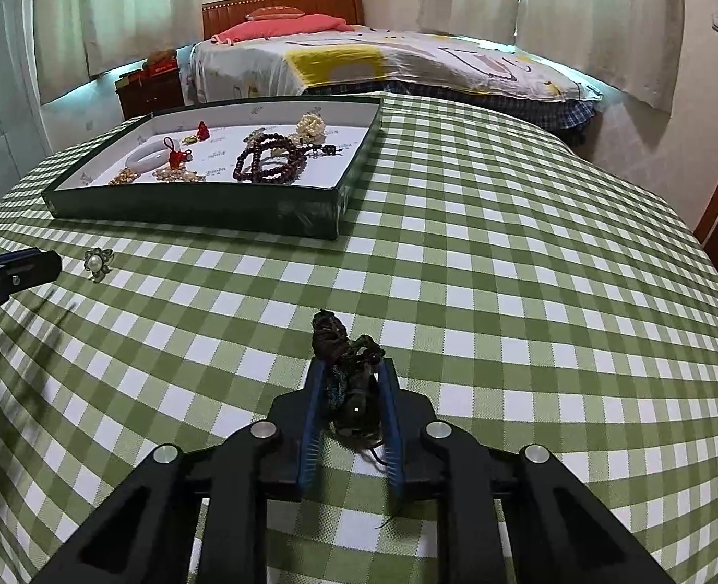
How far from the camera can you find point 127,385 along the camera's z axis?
4.68 inches

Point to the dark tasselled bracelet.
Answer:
(346, 364)

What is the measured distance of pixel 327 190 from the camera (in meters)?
0.16

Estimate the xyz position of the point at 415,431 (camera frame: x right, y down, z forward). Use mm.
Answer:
(15, 37, 80)

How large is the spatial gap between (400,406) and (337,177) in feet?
0.64

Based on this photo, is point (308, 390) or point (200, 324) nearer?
point (308, 390)

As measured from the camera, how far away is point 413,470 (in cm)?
6.7

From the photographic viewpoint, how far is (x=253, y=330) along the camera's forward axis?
0.474 feet

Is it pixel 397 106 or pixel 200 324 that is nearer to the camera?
pixel 200 324

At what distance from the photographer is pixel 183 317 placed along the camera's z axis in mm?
148

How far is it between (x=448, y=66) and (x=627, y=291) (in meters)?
0.75

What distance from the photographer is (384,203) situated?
8.59 inches

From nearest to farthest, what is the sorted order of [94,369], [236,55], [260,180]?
1. [94,369]
2. [260,180]
3. [236,55]

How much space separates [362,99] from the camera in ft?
0.99

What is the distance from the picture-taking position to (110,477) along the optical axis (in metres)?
0.09

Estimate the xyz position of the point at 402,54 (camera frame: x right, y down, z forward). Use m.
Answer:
(0.101, -0.534, 0.578)

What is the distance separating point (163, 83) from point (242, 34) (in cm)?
61.4

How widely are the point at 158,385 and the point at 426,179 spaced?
9.11 inches
